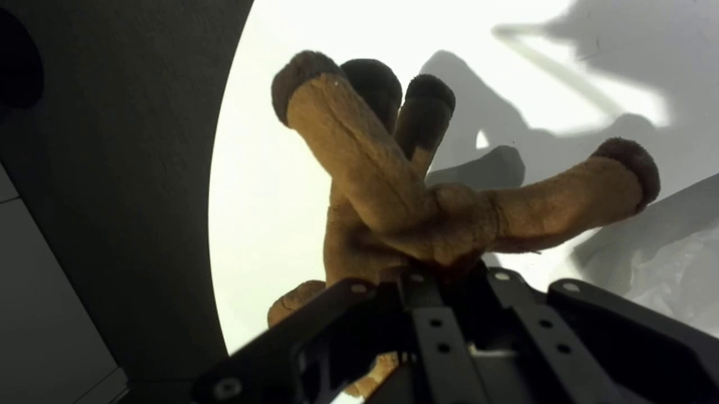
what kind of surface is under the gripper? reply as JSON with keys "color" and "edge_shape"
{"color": "white", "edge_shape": "curved"}

Check: the plush at 370,169 nearer than 6 cm to camera?
No

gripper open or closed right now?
Looks closed

What is the distance between the camera and the point at 87,267? Reply in plain English.
The depth is 178.9 cm.

For the point at 562,20 and the point at 278,195, which is farther from the camera? Reply in plain English.
The point at 278,195 is farther.

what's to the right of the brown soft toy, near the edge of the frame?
A crumpled, translucent plastic-looking thing is to the right of the toy.

